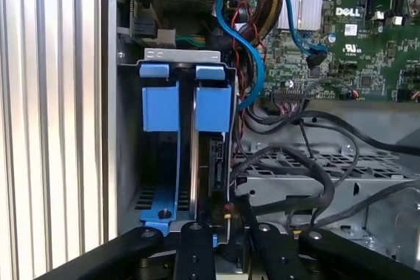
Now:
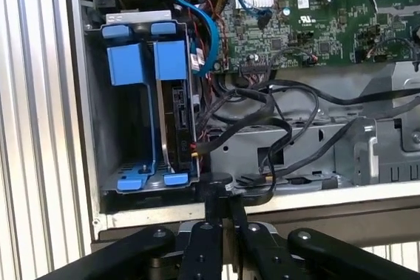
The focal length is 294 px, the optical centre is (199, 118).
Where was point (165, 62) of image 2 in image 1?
[207, 112]
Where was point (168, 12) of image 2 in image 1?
[218, 53]
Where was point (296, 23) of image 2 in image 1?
[339, 51]
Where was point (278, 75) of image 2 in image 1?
[311, 103]
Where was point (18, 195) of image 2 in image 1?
[20, 200]
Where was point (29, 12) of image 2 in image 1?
[48, 5]
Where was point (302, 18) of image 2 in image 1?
[347, 46]
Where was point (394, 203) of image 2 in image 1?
out of view
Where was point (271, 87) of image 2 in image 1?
[304, 120]
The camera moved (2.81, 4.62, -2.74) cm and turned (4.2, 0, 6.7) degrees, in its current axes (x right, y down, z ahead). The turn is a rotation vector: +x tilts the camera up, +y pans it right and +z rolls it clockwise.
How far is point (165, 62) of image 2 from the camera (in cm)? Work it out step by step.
Same point in image 1: (207, 112)
Lens distortion: small
Corrected for the turn = (207, 112) rotated by (-4.2, 0, -6.7) degrees = (208, 133)
Parallax in y = 133 - 62 = 71 px
Pixels from centre = 133 - 118 = 15 px
Depth = (focal length * move down - pixels from centre * move ahead) / parallax = (294 * 4.62 - 15 * (-2.74)) / 71 = (1358.28 - (-41.1)) / 71 = 1399.38 / 71 = 19.7 cm
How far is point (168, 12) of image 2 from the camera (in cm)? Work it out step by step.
Same point in image 1: (218, 53)
Lens distortion: small
Corrected for the turn = (218, 53) rotated by (-4.2, 0, -6.7) degrees = (211, 73)
Parallax in y = 73 - 12 = 61 px
Pixels from centre = 73 - 118 = -45 px
Depth = (focal length * move down - pixels from centre * move ahead) / parallax = (294 * 4.62 - (-45) * (-2.74)) / 61 = (1358.28 - 123.3) / 61 = 1234.98 / 61 = 20.2 cm
